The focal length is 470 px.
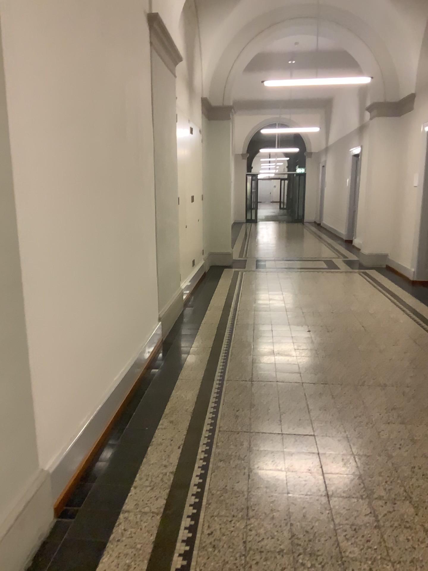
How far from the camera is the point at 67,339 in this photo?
7.95ft

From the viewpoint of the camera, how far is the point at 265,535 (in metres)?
2.09

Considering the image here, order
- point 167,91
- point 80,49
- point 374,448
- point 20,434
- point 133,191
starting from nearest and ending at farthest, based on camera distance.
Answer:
point 20,434 < point 80,49 < point 374,448 < point 133,191 < point 167,91

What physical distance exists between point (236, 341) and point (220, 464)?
211 centimetres

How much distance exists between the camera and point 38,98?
206cm

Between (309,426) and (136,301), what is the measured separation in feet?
5.66

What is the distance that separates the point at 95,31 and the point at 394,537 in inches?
121

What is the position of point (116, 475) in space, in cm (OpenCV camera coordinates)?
(-52, 105, 253)

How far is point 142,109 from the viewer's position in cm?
382

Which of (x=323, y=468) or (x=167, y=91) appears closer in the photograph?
(x=323, y=468)

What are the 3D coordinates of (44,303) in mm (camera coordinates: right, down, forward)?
(-762, 109, 2135)

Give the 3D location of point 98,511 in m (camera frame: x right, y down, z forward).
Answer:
(-0.55, 1.10, 2.24)

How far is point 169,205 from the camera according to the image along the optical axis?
15.9 feet

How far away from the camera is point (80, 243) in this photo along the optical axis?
2.61 metres

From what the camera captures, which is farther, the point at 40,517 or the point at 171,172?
the point at 171,172

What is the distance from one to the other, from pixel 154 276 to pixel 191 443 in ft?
6.40

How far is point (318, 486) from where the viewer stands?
2422mm

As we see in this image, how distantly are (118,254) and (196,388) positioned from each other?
1186 millimetres

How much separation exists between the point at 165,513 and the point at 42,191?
159 cm

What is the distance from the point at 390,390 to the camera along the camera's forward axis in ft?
11.7

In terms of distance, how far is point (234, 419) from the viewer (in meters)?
3.15

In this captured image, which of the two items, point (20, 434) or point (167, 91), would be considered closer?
point (20, 434)

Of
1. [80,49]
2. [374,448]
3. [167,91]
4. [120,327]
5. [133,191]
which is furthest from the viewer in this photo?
[167,91]
